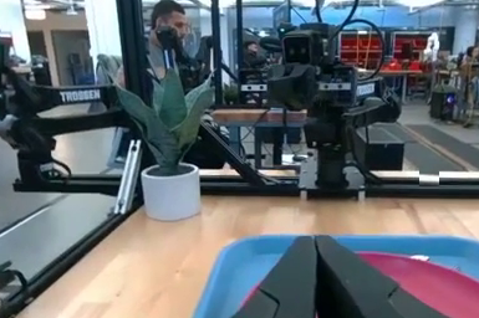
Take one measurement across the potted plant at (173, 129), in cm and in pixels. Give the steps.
Physical span ~ 22.7 cm
Endpoints: (162, 80), (194, 214)
Apparent span = sqrt((194 - 162)**2 + (214 - 80)**2) = 138 px
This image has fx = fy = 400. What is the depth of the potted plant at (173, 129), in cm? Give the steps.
Depth = focal length * physical span / apparent span = 400 * 22.7 / 138 = 65.8 cm
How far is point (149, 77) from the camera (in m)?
0.73
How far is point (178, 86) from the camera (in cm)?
64.8
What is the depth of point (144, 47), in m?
0.73
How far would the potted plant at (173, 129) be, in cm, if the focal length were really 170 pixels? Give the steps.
Depth = focal length * physical span / apparent span = 170 * 22.7 / 138 = 28.0 cm
